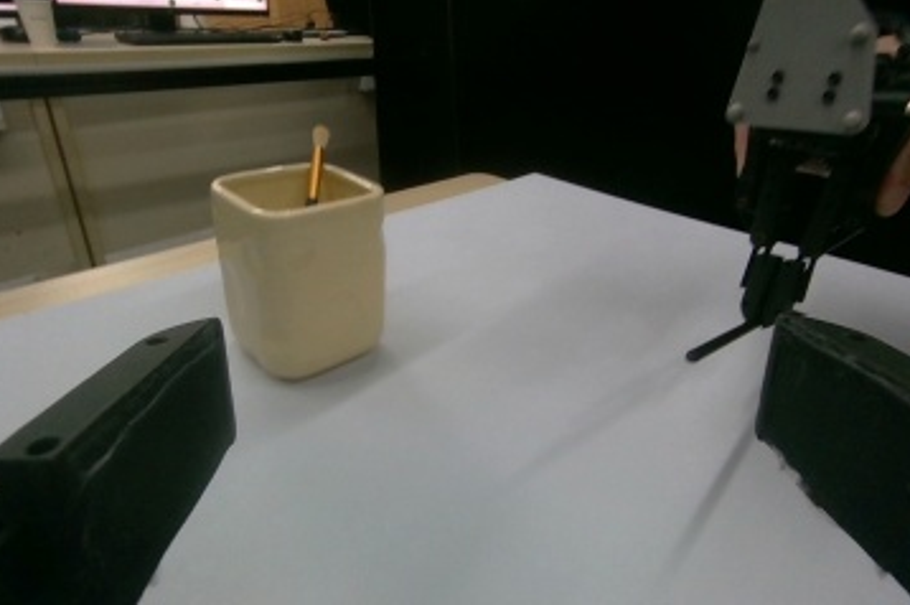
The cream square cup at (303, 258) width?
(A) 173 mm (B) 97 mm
(B) 97 mm
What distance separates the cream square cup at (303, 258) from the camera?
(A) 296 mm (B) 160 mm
(A) 296 mm
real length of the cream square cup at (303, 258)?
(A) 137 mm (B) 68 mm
(A) 137 mm
